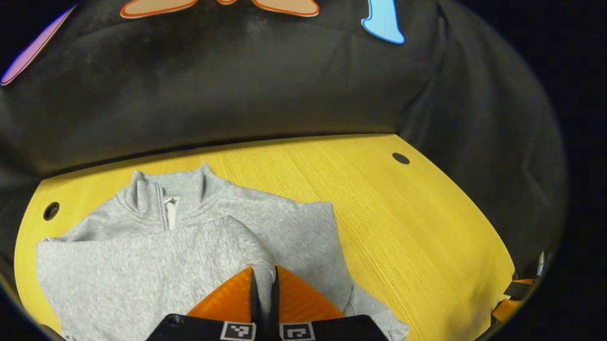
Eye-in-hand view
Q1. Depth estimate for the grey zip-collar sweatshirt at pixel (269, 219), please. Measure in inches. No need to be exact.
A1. 10 in from the camera.

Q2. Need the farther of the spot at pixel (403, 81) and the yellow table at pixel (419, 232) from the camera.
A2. The spot at pixel (403, 81), by depth.

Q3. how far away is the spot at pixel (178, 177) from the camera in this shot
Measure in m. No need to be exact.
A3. Somewhere near 0.29 m.

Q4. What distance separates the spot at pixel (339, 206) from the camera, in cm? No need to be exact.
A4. I'd estimate 32 cm.

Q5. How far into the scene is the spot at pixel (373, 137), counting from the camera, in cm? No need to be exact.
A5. The spot at pixel (373, 137) sits about 56 cm away.

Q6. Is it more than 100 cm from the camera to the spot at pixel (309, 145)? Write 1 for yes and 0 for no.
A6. 0

